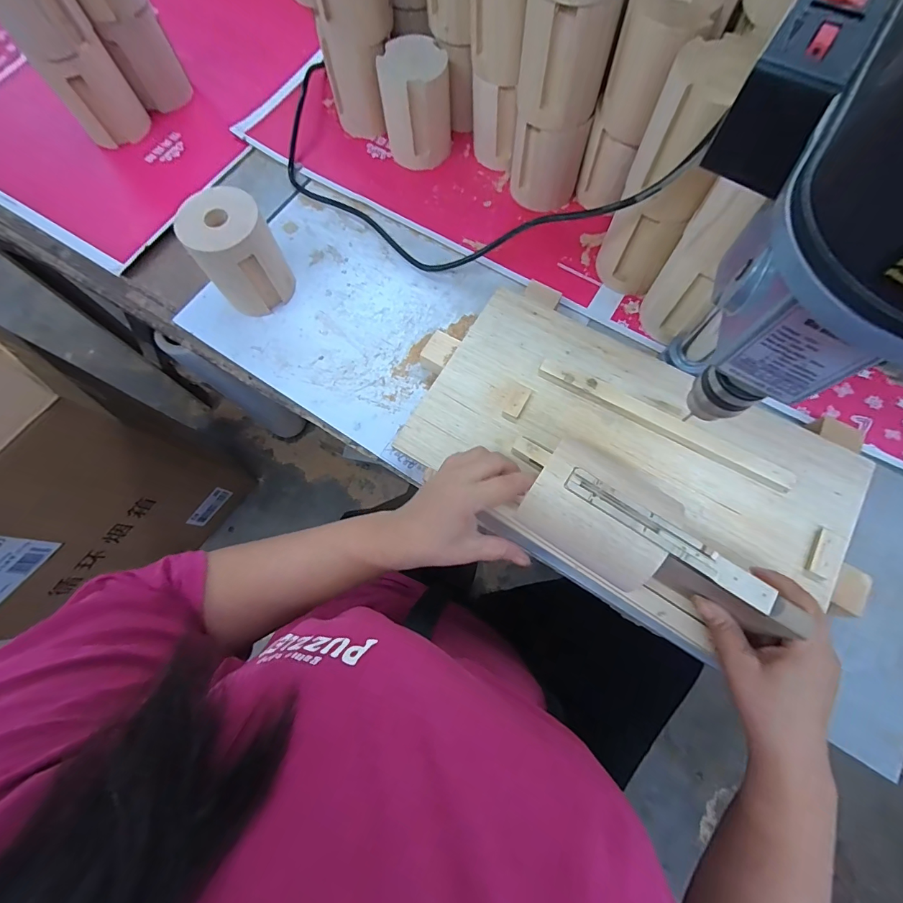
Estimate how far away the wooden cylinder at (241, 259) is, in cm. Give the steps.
Opposite edges: (201, 191), (266, 315)
True size ≈ 14.6 cm
Size in pixels = sqrt((266 - 201)^2 + (315 - 191)^2) = 140 px
Focal length ≈ 420 px
Distance from the camera = focal length * true size / size in pixels = 420 * 14.6 / 140 = 43.8 cm
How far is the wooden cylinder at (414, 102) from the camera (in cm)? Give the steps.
Opposite edges: (411, 35), (417, 170)
True size ≈ 16.4 cm
Size in pixels = sqrt((417 - 411)^2 + (170 - 35)^2) = 135 px
Distance from the camera = focal length * true size / size in pixels = 420 * 16.4 / 135 = 51.0 cm
